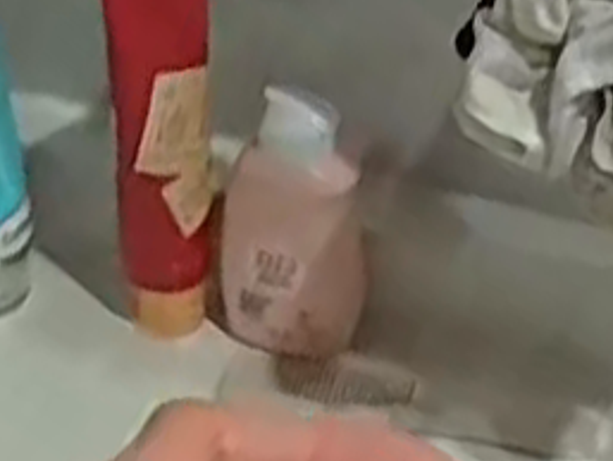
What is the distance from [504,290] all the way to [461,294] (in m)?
0.02

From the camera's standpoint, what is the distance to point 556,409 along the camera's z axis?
0.61 m

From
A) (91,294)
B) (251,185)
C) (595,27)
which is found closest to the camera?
(595,27)

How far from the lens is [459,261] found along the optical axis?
63.0 centimetres

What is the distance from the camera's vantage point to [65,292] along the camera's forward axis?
661 millimetres

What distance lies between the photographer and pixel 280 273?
616mm

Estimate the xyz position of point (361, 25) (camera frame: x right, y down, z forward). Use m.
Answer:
(0.021, -0.078, 0.607)

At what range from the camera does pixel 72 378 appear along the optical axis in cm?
63.4

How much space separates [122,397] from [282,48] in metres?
0.15

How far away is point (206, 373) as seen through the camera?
64.7 cm

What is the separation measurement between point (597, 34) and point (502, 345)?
20.9 cm

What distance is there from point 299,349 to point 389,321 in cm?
3.8

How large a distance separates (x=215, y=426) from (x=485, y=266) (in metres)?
0.37

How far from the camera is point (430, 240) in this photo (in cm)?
63.1

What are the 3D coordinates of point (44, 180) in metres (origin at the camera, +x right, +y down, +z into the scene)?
(-0.108, -0.021, 0.685)

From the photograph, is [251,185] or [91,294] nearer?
[251,185]

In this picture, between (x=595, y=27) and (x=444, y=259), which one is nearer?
(x=595, y=27)

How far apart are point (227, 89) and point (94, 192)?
74 mm

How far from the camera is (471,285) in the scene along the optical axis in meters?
0.63

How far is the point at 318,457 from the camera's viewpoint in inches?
10.35

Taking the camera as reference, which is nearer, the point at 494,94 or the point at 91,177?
the point at 494,94

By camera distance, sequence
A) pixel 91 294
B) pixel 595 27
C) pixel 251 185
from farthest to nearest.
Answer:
pixel 91 294 → pixel 251 185 → pixel 595 27

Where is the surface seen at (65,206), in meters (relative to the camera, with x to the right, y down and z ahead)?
(-0.099, -0.010, 0.684)
